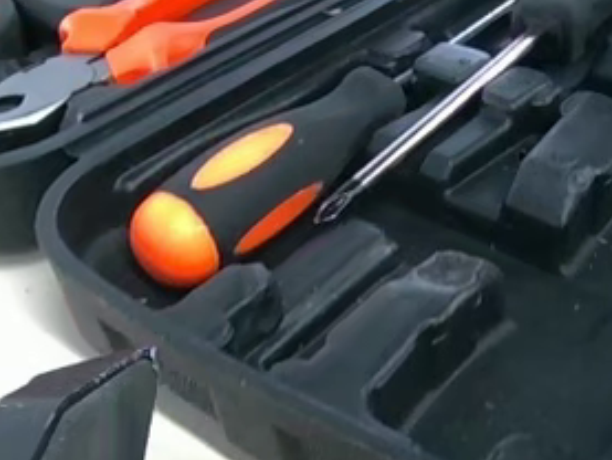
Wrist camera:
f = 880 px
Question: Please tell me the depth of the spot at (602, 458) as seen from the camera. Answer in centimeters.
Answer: about 15.6 centimeters

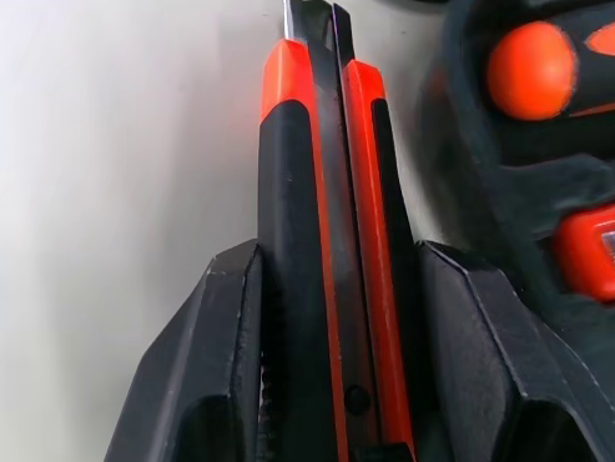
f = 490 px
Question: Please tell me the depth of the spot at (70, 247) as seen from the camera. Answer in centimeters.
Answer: about 10.1 centimeters

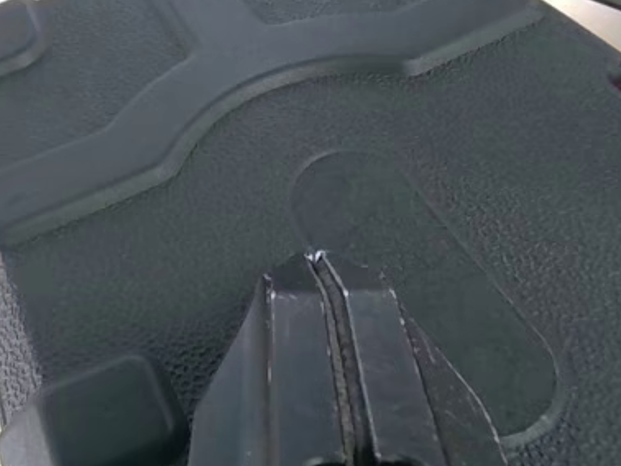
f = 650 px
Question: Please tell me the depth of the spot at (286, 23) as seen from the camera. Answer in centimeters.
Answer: about 15.0 centimeters

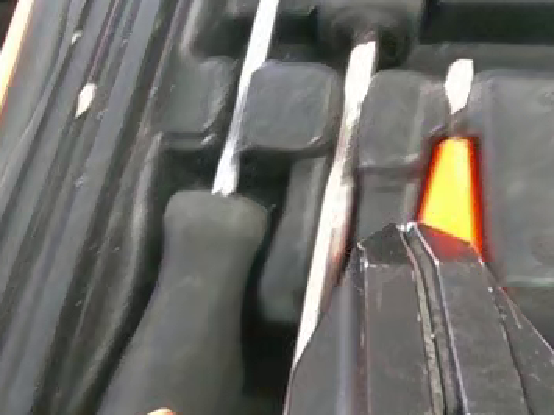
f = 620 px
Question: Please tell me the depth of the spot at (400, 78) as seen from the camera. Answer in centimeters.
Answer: about 11.5 centimeters

